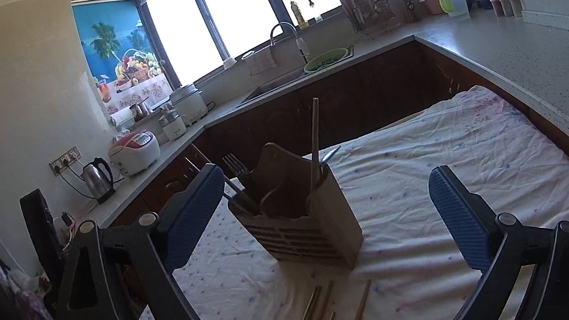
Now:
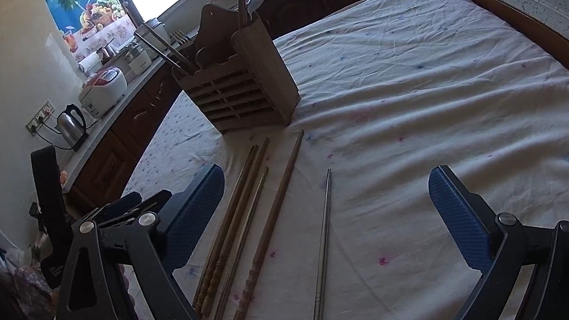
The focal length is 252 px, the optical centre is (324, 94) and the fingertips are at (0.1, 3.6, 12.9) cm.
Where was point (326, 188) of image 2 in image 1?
out of view
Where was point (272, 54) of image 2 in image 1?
[341, 208]
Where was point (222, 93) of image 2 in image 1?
[286, 238]
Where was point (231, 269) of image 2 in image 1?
out of view
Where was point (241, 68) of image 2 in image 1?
[312, 228]
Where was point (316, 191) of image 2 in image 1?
out of view
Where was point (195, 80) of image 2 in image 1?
[257, 221]
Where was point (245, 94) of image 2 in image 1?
[312, 245]
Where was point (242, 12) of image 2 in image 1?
[315, 169]
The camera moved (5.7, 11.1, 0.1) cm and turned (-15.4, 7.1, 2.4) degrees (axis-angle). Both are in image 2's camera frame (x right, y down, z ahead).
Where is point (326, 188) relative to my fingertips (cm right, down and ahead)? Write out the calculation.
Match in image 1: out of view, so can't triangulate
Depth by eye ≈ 22.1 cm
Right of the camera ≈ 0.1 cm
Down from the camera ≈ 8.7 cm
From the fingertips = (right, down, depth) − fingertips = (0.1, 8.7, 22.1) − (0.1, 3.6, 12.9) = (0.0, 5.1, 9.2) cm
Between the fingers? no
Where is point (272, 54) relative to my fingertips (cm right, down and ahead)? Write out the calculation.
Match in image 1: (341, 208)
Lens distortion: too large to triangulate
Depth by eye ≈ 32.3 cm
Right of the camera ≈ -6.9 cm
Down from the camera ≈ -5.3 cm
From the fingertips = (right, down, depth) − fingertips = (-6.9, -5.3, 32.3) − (0.1, 3.6, 12.9) = (-7.0, -8.9, 19.4) cm
Between the fingers? no
